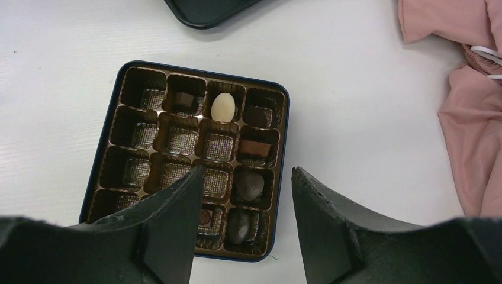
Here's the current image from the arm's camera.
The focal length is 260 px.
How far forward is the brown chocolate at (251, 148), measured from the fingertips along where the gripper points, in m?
0.097

